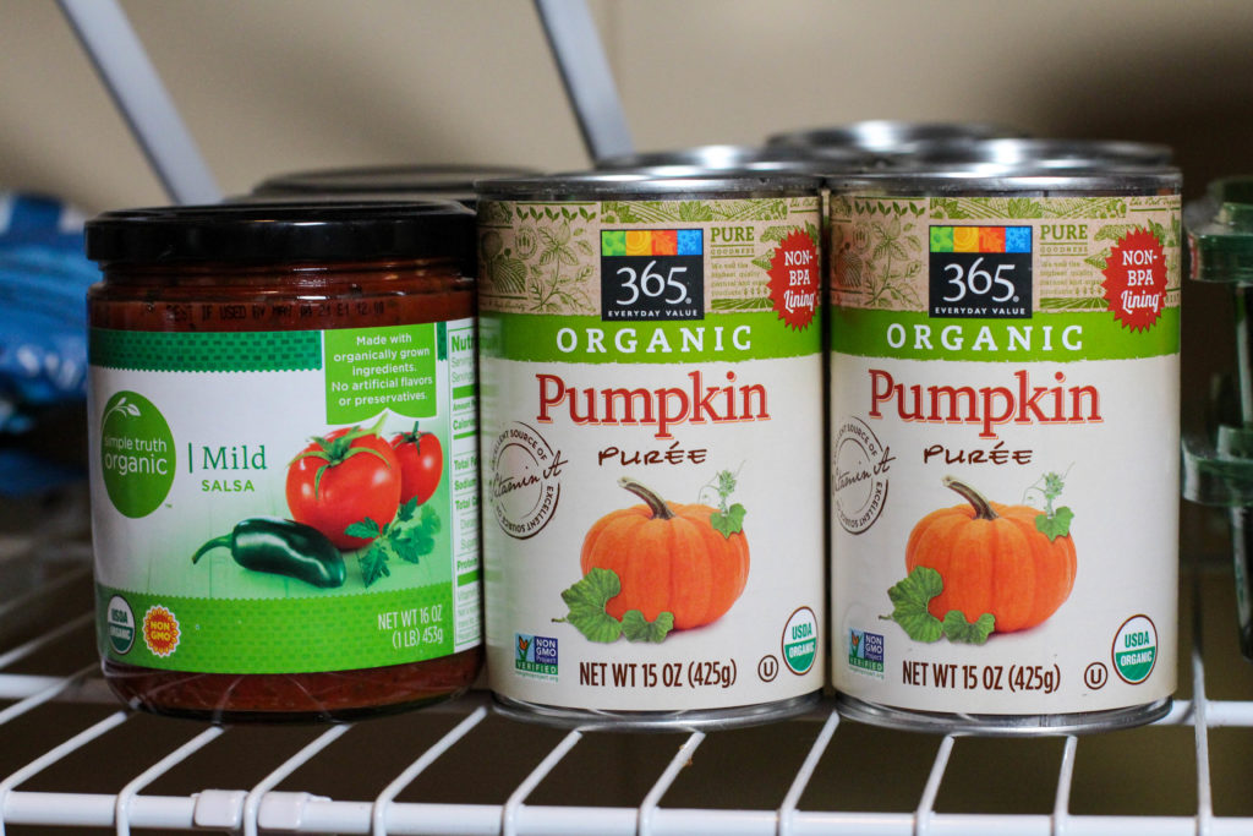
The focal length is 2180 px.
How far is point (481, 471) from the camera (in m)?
0.468
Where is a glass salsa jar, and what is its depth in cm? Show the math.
Pixel: (285, 457)
Edge pixels: (282, 205), (290, 720)
Size in pixels = sqrt((290 - 282)^2 + (720 - 205)^2) = 515 px
Physical size ≈ 10.6 cm
Depth = focal length * physical size / size in pixels = 2180 * 10.6 / 515 = 44.9 cm
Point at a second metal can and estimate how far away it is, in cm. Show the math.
Pixel: (1005, 449)
Edge pixels: (1005, 730), (1010, 168)
Size in pixels = sqrt((1010 - 1005)^2 + (730 - 168)^2) = 562 px
Physical size ≈ 11.4 cm
Depth = focal length * physical size / size in pixels = 2180 * 11.4 / 562 = 44.2 cm
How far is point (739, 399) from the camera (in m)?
0.444
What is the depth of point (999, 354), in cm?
43.4
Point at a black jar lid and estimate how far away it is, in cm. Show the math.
Pixel: (285, 234)
Edge pixels: (87, 239), (474, 230)
Size in pixels = sqrt((474 - 87)^2 + (239 - 230)^2) = 387 px
Physical size ≈ 7.9 cm
Depth = focal length * physical size / size in pixels = 2180 * 7.9 / 387 = 44.5 cm
